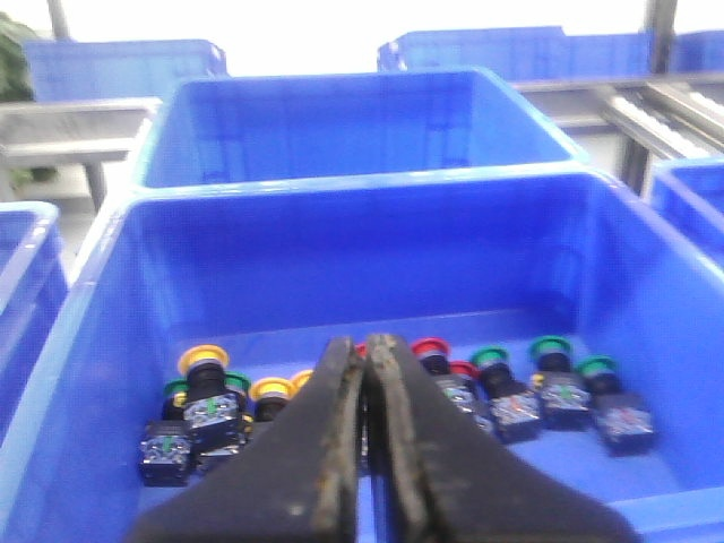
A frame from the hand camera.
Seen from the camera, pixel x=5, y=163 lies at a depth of 106.0 cm.
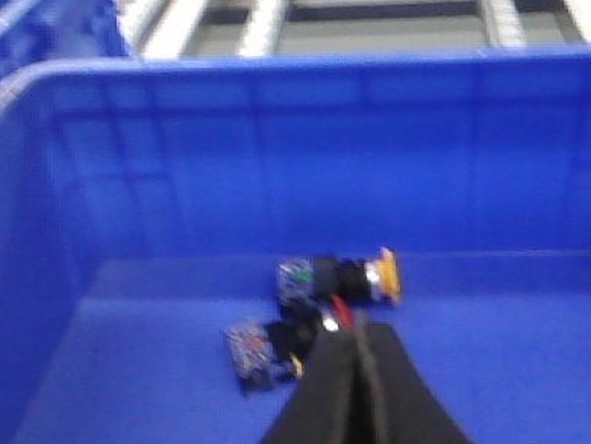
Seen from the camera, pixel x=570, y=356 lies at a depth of 45.7 cm.
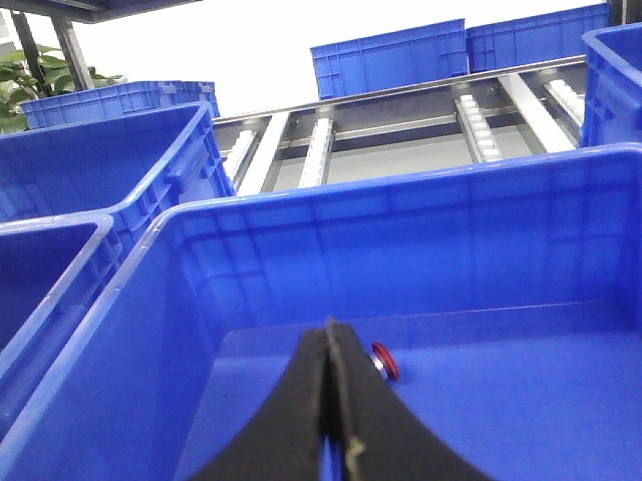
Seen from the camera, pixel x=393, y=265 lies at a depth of 47.7 cm.
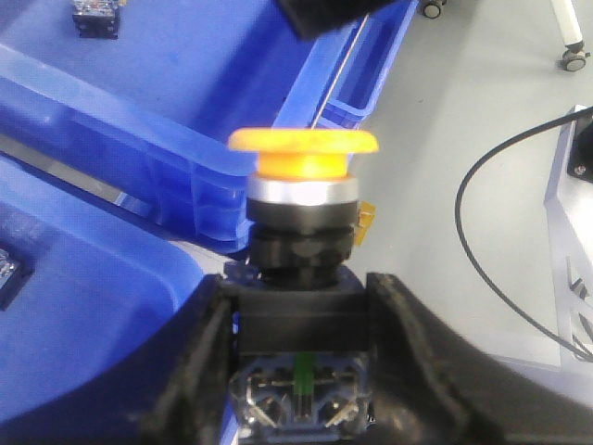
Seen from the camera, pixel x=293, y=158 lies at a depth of 10.6 cm.
